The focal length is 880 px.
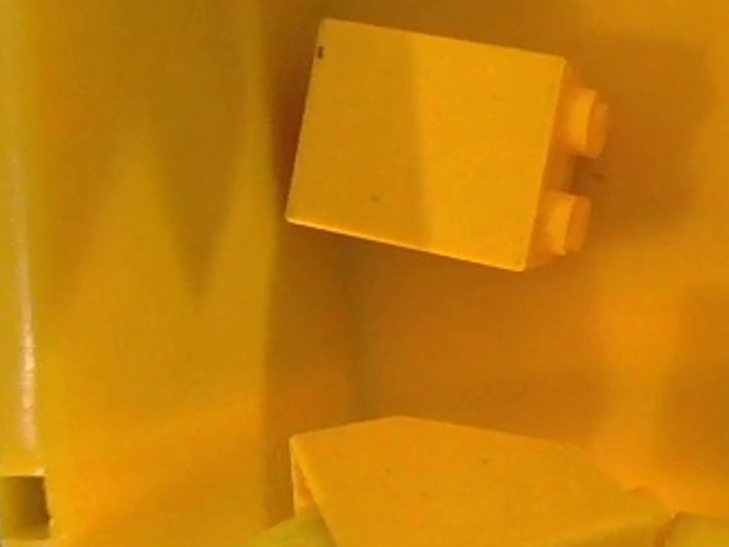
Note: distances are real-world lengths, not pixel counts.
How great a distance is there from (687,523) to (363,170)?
0.233ft

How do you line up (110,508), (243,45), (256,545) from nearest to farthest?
(256,545) → (110,508) → (243,45)

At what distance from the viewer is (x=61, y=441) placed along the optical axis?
104mm

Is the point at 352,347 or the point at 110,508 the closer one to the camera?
the point at 110,508

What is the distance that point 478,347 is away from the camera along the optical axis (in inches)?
6.34

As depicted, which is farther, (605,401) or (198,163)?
(605,401)

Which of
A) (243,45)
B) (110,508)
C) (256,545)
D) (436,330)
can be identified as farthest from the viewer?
(436,330)

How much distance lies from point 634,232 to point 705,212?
0.013 meters

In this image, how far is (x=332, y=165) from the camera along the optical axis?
13.6cm

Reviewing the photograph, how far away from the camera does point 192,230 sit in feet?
0.415

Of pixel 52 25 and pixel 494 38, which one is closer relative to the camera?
pixel 52 25

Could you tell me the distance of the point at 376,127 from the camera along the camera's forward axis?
0.132 meters

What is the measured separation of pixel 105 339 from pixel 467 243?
0.167 ft

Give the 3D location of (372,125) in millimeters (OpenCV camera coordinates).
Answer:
(1, -22, 133)

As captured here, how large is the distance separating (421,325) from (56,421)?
2.99 inches

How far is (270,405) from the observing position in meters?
0.140

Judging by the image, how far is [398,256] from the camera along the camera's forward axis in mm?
166

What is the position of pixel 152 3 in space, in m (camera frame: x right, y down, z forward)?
(-0.028, -0.037, 0.122)

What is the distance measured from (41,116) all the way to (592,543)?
0.075 metres

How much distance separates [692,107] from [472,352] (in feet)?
0.194

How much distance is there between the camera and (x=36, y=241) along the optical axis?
0.103 metres

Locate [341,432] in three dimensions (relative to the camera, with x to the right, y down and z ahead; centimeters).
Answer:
(-0.2, 1.9, 10.6)

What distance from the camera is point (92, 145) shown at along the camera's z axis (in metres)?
0.111
